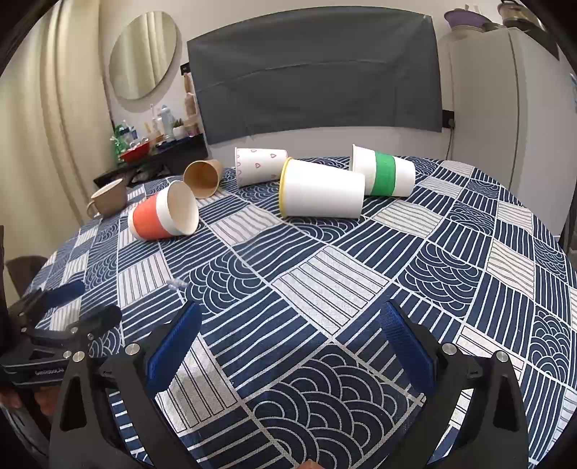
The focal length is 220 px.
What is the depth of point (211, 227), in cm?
29.0
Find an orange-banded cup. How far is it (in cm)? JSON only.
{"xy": [162, 215], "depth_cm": 23.9}
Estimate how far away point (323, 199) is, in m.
0.236
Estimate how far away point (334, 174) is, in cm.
23.3
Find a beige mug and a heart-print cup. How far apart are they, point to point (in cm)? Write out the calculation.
Beige mug: pixel (108, 198), depth ≈ 39.1 cm
Heart-print cup: pixel (260, 166), depth ≈ 35.9 cm
Difference across the image ≈ 38.0 cm
Depth difference = 39.1 - 35.9 = 3.2 cm
Total distance = √(difference across the image² + depth difference²) = √(38.0² + 3.2²) = 38.1 cm
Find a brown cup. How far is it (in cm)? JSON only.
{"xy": [202, 178], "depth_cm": 39.1}
